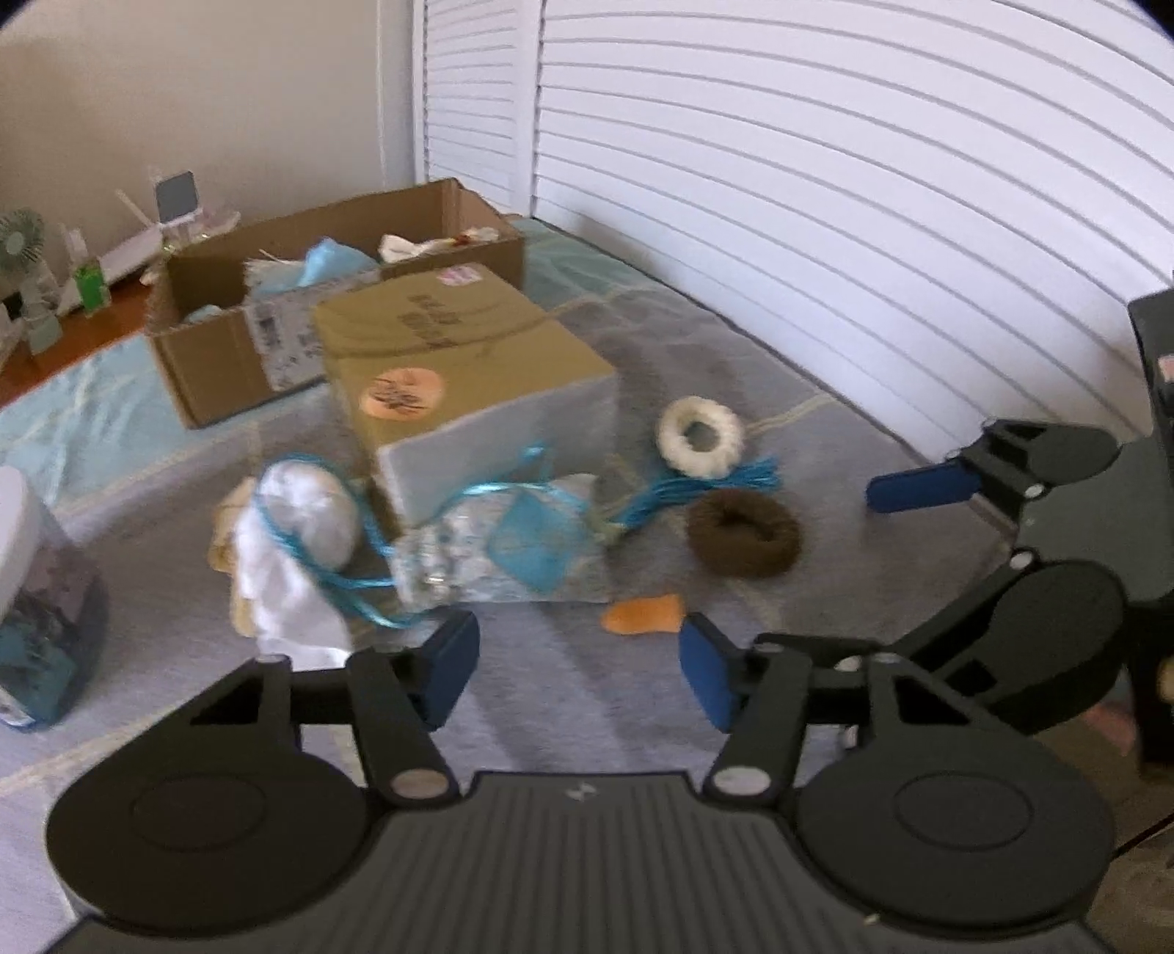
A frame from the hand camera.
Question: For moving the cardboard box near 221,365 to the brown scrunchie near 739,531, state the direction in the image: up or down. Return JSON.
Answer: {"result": "down"}

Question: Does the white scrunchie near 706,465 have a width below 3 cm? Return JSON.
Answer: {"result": false}

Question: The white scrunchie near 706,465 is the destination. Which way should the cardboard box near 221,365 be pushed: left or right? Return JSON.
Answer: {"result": "right"}

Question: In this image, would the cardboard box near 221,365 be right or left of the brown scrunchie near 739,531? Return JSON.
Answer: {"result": "left"}

